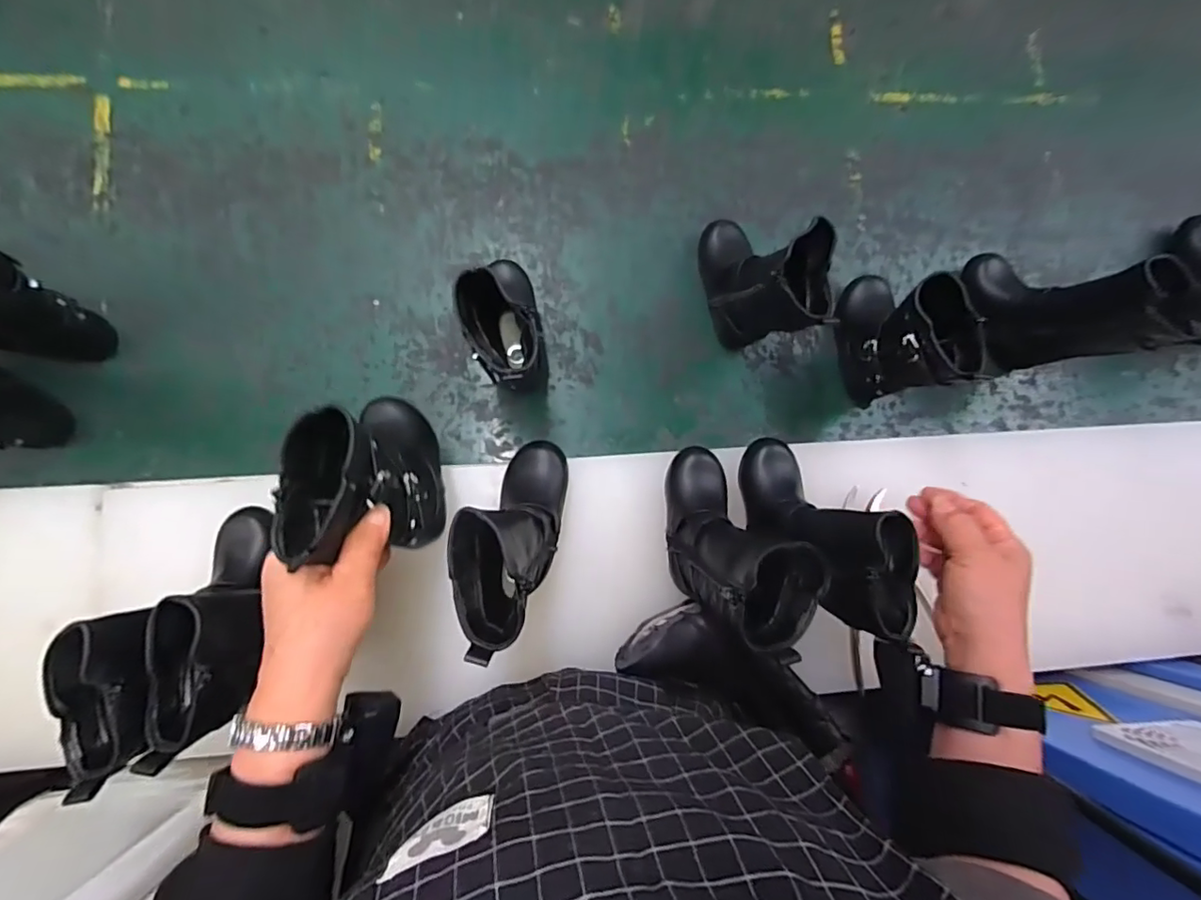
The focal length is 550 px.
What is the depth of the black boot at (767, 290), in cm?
52.8
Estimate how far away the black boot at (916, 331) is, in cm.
54.0
